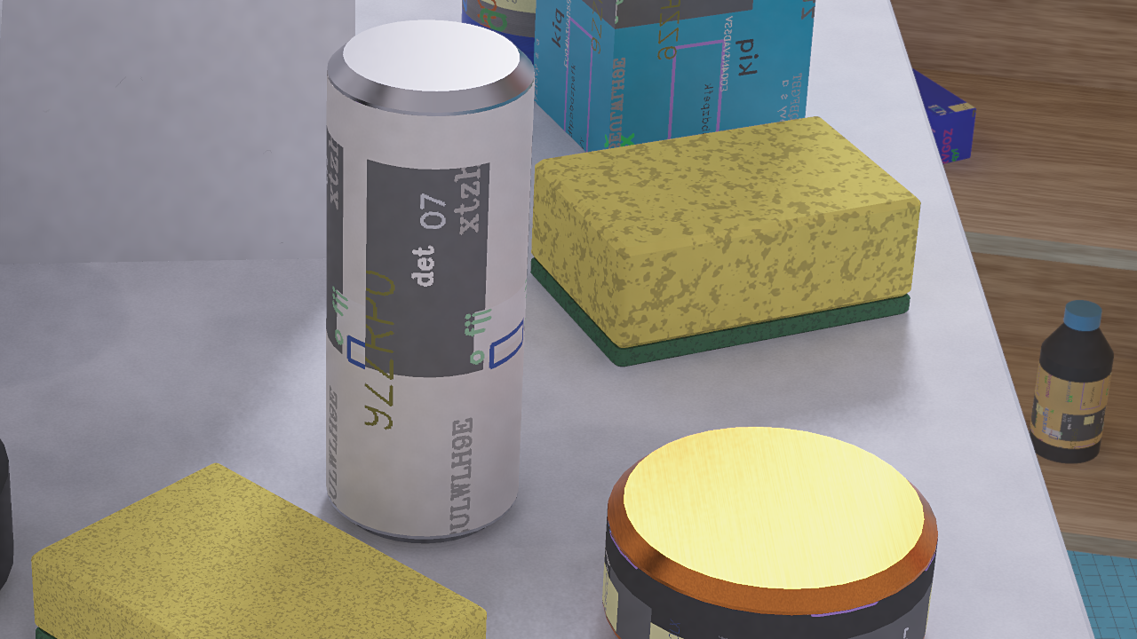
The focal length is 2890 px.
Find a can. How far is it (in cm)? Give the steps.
Pixel: (426, 277)
Edges: (427, 542), (431, 20)
Size in the image = √((431 − 427)² + (542 − 20)²) = 522 px
Real size ≈ 14.0 cm
Depth = focal length × real size ÷ size in the image = 2890 × 14.0 ÷ 522 = 77.5 cm
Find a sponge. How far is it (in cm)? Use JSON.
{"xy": [722, 239], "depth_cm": 86.3}
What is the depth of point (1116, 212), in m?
2.268
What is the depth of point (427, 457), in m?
0.764
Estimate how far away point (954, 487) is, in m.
0.819
